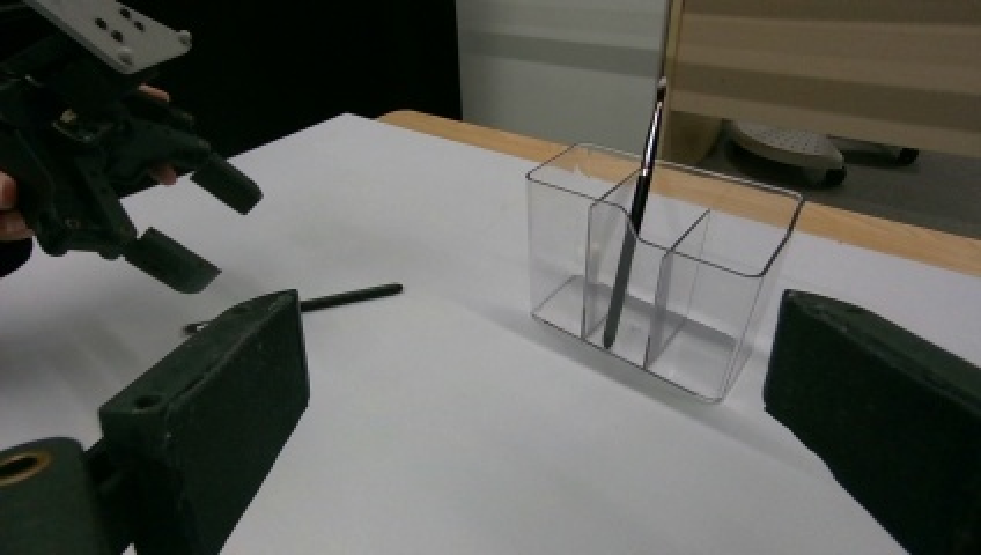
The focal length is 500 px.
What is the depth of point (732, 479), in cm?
23.1
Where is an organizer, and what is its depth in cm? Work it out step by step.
Location: (720, 218)
Edges: (527, 220), (759, 300)
Span in pixels = √((759 - 527)² + (300 - 220)²) = 245 px
Actual span ≈ 12.6 cm
Distance from the camera = focal length · actual span / span in pixels = 500 · 12.6 / 245 = 25.7 cm
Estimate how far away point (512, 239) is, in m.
0.412
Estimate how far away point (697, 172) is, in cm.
26.7
